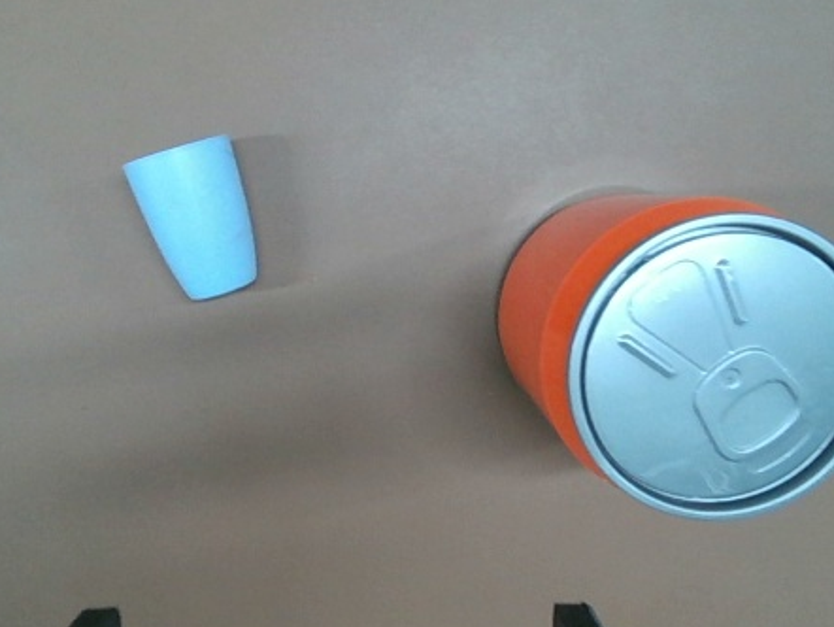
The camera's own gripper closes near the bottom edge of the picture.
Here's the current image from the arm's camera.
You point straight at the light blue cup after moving 123 millimetres left and 131 millimetres up.
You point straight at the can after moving 173 millimetres right and 39 millimetres up.
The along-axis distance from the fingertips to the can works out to 219 millimetres.
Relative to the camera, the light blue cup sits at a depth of 501 millimetres.
